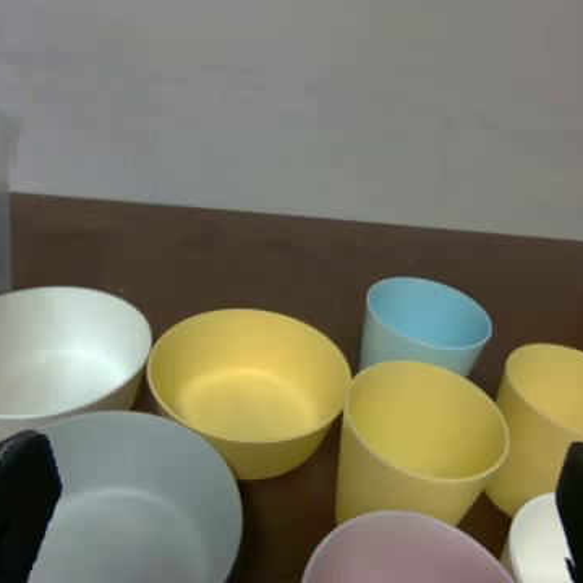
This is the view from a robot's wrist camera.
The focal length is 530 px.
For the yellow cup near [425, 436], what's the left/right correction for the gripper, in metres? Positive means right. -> 0.066
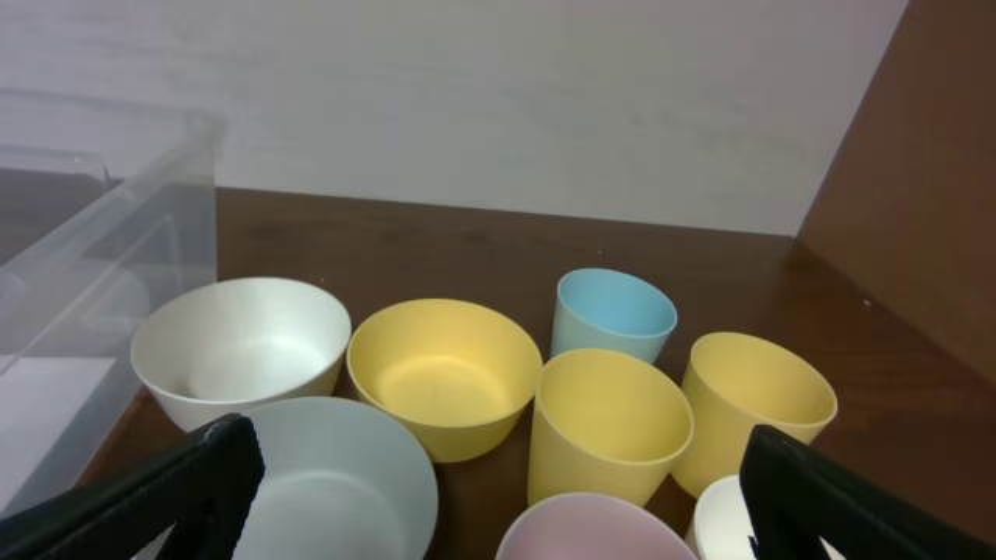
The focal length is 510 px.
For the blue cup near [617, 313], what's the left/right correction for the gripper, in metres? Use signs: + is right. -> 0.085
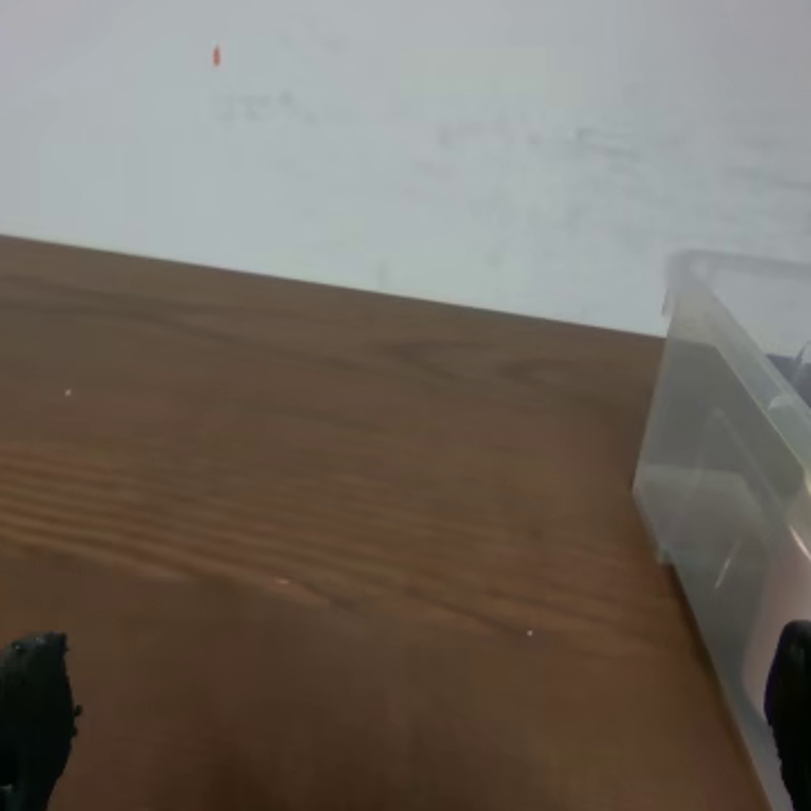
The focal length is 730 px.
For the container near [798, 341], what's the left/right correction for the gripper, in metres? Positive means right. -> 0.207
